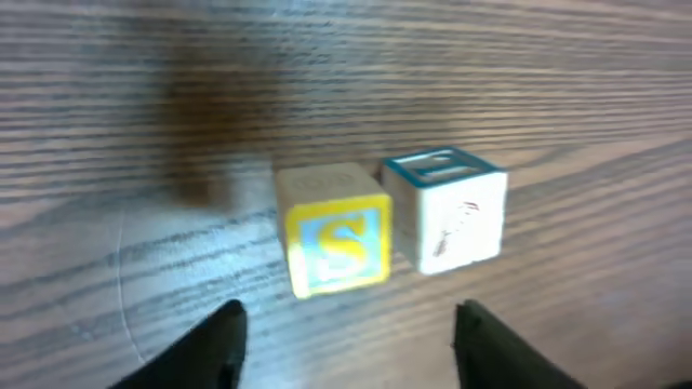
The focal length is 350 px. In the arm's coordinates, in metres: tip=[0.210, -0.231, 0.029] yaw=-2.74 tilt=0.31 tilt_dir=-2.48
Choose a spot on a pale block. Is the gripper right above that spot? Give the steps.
Pale block: at (446, 185)
Spot straight below the gripper: (333, 295)
Gap right in the picture ≈ 0.034 m
Gap up in the picture ≈ 0.032 m
Picture right, in the arm's axes = (cos(yaw), sin(yaw)) = (cos(-2.74), sin(-2.74)) = (-0.920, -0.391)
Picture up, in the arm's axes = (-sin(yaw), cos(yaw)) = (0.391, -0.920)
Move = gap right · picture right + gap up · picture up = 0.034 · (-0.920, -0.391) + 0.032 · (0.391, -0.920) = (-0.019, -0.043) m
Goal = tip + move = (0.210, -0.231) + (-0.019, -0.043) = (0.191, -0.274) m
Length of the move = √((-0.019)² + (-0.043)²) = 0.047 m
Lined up (within 0.02 m)? 0.047 ≥ 0.02, so no
